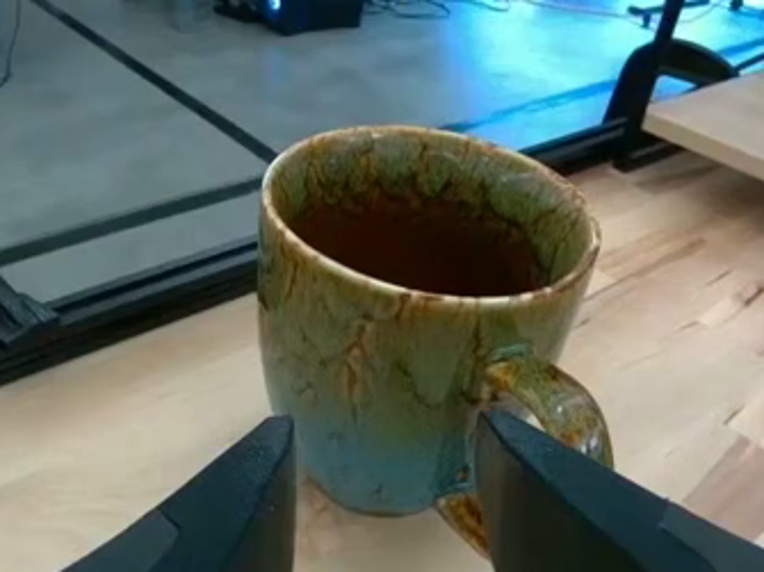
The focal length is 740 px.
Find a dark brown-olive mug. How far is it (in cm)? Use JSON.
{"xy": [423, 311], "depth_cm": 18.0}
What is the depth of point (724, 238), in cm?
45.3
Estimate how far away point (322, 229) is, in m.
0.250
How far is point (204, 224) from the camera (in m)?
1.942
